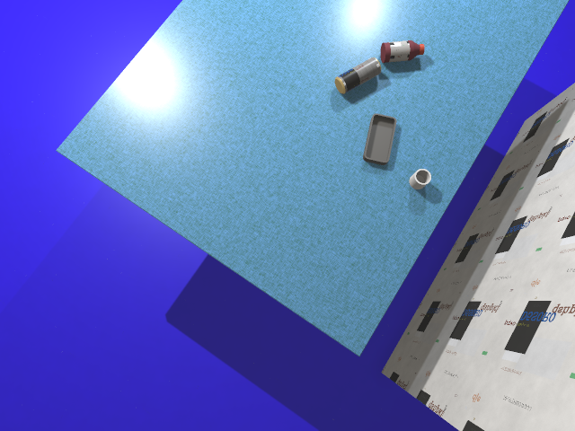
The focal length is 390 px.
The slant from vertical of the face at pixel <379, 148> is 90°.
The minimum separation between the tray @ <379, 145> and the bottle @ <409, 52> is 0.170 metres.
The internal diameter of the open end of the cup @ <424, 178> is 0.037 metres.
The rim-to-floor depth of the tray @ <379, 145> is 0.017 metres.
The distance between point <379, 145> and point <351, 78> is 0.210 metres.
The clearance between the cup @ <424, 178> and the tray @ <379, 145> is 0.077 metres.
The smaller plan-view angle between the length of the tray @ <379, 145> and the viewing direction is 13°.
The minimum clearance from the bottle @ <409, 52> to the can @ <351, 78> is 0.027 metres.
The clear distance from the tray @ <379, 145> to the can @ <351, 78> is 0.100 metres.
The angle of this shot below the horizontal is 77°.
